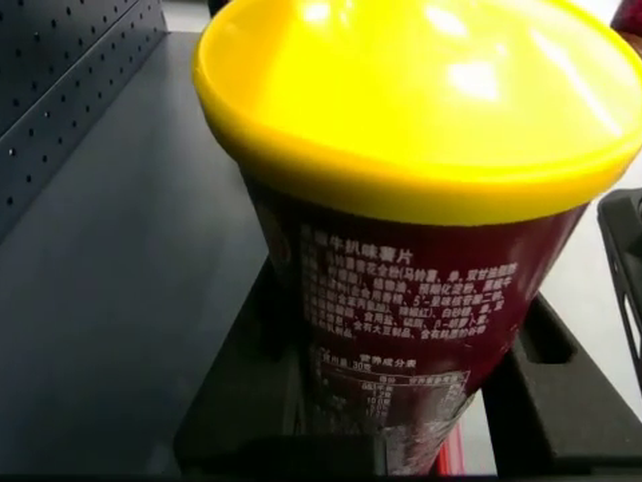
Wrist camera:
Operator: How far off is point (181,370) from whoever took this picture, in cm? Round it.
Robot: The range from the camera to point (181,370) is 24 centimetres.
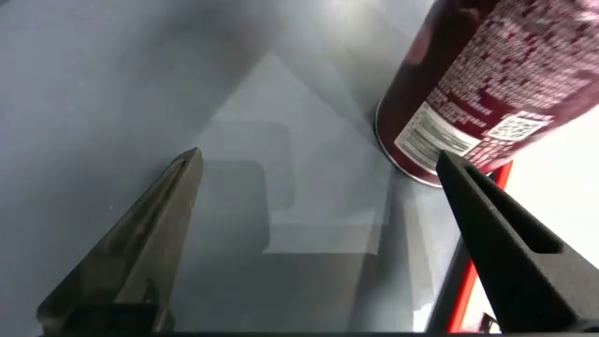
Operator: How far off is point (125,147) from whoever took this picture, in cm? Round it.
Robot: The range from the camera to point (125,147) is 15 centimetres.
